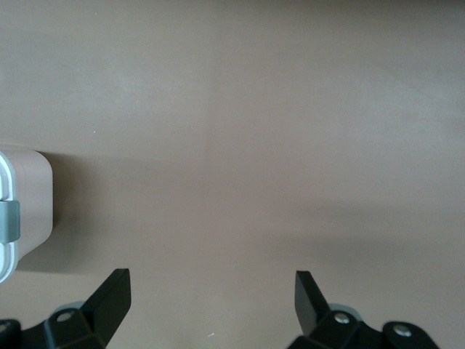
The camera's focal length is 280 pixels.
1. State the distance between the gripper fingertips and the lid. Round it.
41 centimetres
